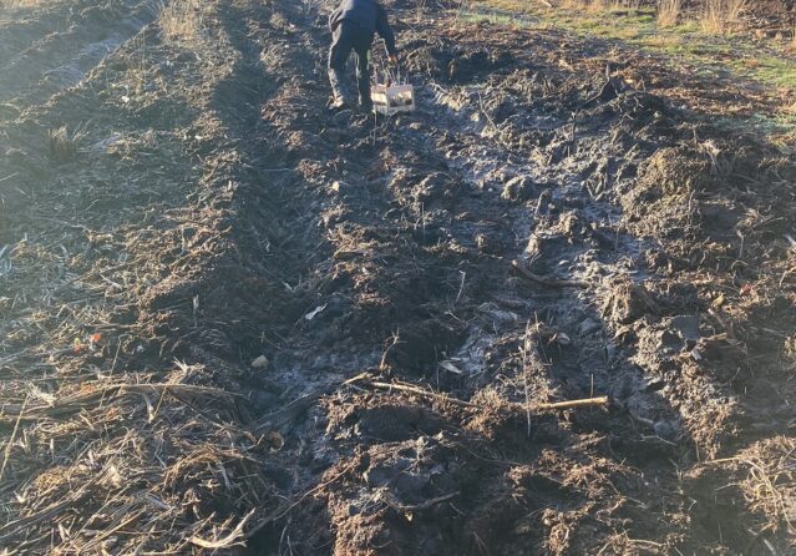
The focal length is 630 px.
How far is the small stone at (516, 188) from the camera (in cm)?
609.8
